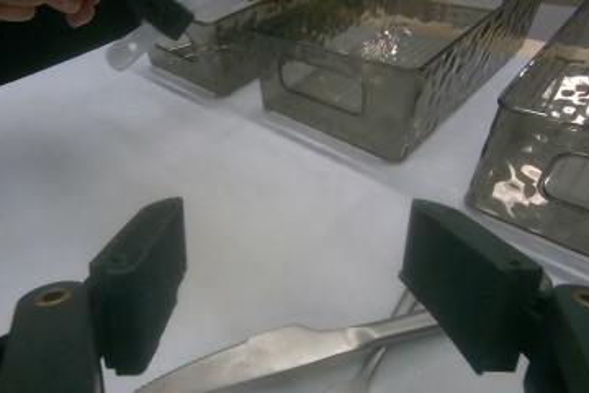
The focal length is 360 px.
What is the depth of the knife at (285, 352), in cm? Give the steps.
Real size ≈ 1.8 cm
Endpoints: (280, 328), (290, 369)
Size in pixels = √((290 - 280)² + (369 - 328)²) = 42 px
Depth = focal length × real size / size in pixels = 360 × 1.8 / 42 = 15.4 cm
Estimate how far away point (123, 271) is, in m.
0.066
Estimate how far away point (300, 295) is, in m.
0.205
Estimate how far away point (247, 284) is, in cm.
21.4
